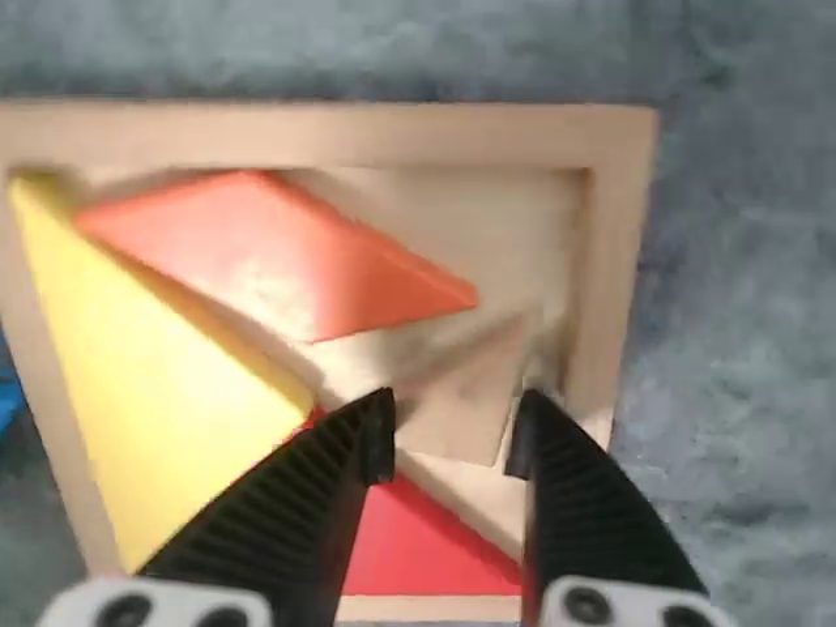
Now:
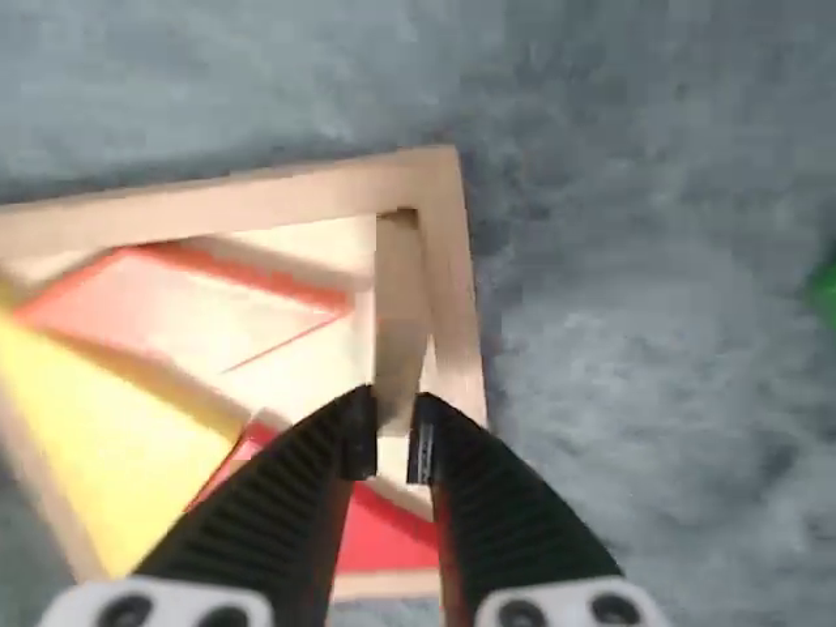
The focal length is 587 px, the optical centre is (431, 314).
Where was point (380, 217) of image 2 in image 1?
moved
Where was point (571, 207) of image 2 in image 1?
[759, 67]
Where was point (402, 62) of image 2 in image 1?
out of view
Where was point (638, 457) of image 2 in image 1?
[813, 399]
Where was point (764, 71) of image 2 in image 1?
out of view
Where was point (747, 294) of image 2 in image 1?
out of view
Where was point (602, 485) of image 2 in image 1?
[767, 436]
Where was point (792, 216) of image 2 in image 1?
out of view
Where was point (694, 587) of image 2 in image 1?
out of view
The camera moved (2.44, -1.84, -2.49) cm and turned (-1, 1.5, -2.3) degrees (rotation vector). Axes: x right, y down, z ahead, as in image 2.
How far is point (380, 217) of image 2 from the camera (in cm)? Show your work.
Match in image 1: it moved, so can't triangulate
Depth by eye ≈ 12.2 cm
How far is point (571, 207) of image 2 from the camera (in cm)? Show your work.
Match in image 1: (759, 67)
Lens distortion: small
With the camera's turn undone = (759, 67) rotated by (1, -1.5, 2.3) degrees = (751, 72)
Parallax in x = 751 − 571 = 180 px
Pixels from centre = 751 − 431 = 320 px
Depth = (focal length × move right − pixels from centre × move ahead) / parallax = (587 × 2.44 − 320 × (-2.49)) / 180 = (1432.28 − (-796.8)) / 180 = 2229.08 / 180 = 12.4 cm
